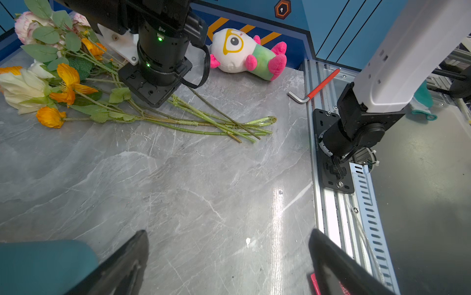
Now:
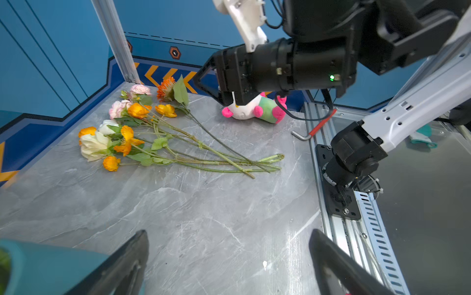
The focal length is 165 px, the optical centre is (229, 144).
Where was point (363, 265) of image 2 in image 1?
[351, 241]
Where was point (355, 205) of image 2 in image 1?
[350, 178]
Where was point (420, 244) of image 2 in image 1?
[407, 218]
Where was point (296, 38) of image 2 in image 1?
moved
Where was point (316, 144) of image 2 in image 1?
[314, 109]
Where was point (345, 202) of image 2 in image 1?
[340, 175]
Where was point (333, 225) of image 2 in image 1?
[324, 198]
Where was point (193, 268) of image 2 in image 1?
[163, 247]
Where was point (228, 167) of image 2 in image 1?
[211, 129]
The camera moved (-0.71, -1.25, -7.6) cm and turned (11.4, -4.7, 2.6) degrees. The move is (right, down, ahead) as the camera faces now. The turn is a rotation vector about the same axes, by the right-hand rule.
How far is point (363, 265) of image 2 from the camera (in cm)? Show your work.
Same point in image 1: (351, 241)
Lens distortion: small, but non-square pixels can throw off triangulation
Depth: about 31.6 cm
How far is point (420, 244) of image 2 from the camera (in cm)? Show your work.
Same point in image 1: (407, 218)
Lens distortion: small, but non-square pixels can throw off triangulation
Depth: about 34.7 cm
